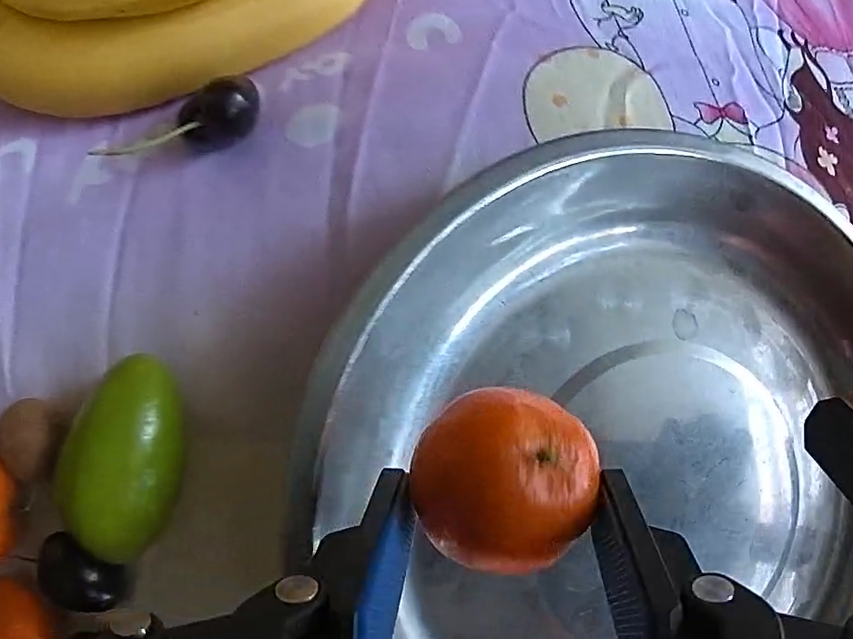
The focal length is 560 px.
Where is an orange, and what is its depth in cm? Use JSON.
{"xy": [502, 471], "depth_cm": 9.9}
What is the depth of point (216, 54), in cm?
14.8
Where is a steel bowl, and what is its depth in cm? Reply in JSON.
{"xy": [660, 281], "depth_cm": 18.1}
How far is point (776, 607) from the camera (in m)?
0.174
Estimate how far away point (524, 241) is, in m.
0.158
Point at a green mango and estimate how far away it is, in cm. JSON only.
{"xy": [118, 466], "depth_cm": 11.1}
